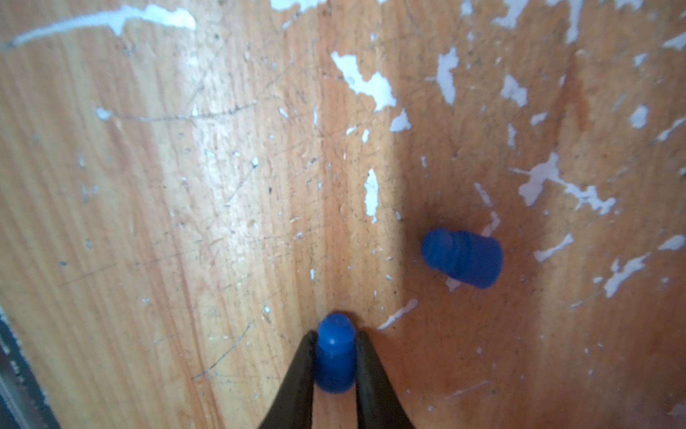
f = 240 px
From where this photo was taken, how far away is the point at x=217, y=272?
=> The range from the camera to the point at x=217, y=272 is 8.7 centimeters.
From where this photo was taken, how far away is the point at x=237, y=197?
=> The range from the camera to the point at x=237, y=197 is 8.0 centimeters.
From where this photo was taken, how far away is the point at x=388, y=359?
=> The range from the camera to the point at x=388, y=359 is 10.0 centimeters.
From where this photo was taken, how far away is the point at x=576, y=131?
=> The range from the camera to the point at x=576, y=131 is 7.8 centimeters.
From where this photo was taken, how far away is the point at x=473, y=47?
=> The range from the camera to the point at x=473, y=47 is 7.1 centimeters.
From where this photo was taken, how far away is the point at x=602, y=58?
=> The range from the camera to the point at x=602, y=58 is 7.3 centimeters.
